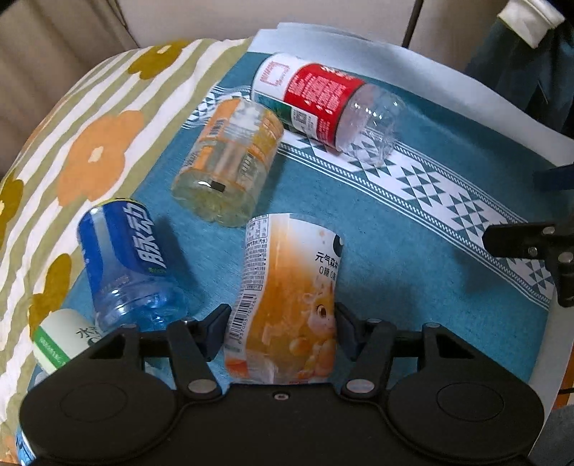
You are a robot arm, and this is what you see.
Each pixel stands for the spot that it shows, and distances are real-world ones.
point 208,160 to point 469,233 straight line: 21.3 centimetres
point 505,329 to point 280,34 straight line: 40.1 centimetres
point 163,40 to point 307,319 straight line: 109.9 centimetres
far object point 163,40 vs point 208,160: point 163,40
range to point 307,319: 12.2 centimetres
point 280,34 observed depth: 25.9 centimetres
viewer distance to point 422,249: 19.1 centimetres
